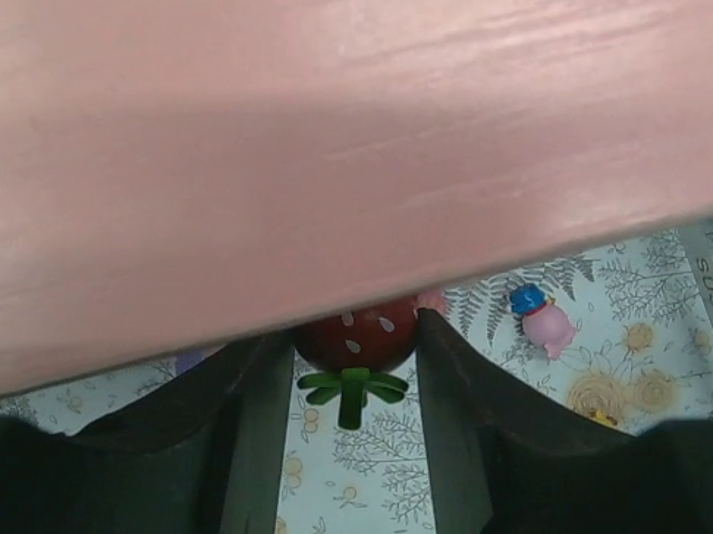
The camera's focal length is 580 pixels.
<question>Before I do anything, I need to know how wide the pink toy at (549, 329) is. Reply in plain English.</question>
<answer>Roughly 1.1 inches.</answer>
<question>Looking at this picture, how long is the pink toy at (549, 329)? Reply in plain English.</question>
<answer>That's around 2.0 inches.</answer>
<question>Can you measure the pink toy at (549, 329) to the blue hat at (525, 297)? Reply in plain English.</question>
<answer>Estimated: 1.0 inches.</answer>
